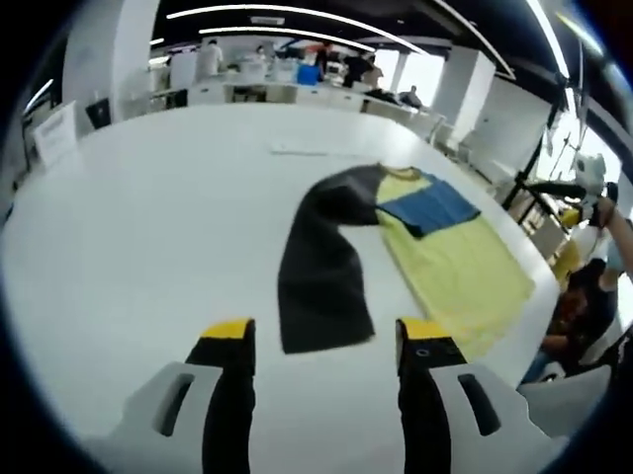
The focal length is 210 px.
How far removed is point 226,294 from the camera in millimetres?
179

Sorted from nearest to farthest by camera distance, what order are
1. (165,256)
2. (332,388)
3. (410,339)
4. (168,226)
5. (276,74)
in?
(410,339) → (332,388) → (165,256) → (168,226) → (276,74)

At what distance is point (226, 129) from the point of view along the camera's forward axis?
0.482 m

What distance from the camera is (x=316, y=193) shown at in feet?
0.999

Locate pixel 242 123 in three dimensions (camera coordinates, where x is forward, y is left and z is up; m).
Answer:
(0.536, 0.245, 0.331)

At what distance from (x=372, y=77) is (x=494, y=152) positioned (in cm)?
320.6

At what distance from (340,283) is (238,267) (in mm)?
107

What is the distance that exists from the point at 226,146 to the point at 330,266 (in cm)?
36.8

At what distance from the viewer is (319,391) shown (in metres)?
0.134

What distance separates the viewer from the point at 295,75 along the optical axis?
1.810 meters

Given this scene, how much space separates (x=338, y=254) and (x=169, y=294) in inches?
7.37

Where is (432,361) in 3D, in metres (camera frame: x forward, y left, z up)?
(0.065, -0.044, -0.052)

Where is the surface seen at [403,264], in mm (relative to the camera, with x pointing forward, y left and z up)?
(252, -99, -38)

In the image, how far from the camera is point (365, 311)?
0.196 meters

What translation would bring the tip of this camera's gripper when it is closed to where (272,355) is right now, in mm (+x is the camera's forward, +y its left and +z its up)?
(25, 40, -50)

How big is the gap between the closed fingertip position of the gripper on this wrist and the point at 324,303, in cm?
7.3

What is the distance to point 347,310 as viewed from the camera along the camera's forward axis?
19.4 centimetres

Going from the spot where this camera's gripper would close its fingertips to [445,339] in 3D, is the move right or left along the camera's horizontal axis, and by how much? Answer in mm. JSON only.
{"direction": "right", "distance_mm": 62}

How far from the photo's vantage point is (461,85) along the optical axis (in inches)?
110.65

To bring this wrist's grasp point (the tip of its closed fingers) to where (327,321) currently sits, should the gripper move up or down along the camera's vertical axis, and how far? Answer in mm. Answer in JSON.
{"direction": "down", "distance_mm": 30}

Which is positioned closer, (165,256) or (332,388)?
(332,388)

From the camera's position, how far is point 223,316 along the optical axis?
16.3cm

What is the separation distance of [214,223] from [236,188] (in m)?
0.085

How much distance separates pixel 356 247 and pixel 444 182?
1.359ft

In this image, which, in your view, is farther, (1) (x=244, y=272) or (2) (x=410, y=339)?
(1) (x=244, y=272)

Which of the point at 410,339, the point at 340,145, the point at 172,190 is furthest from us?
the point at 340,145

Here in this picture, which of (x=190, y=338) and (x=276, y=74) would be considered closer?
(x=190, y=338)
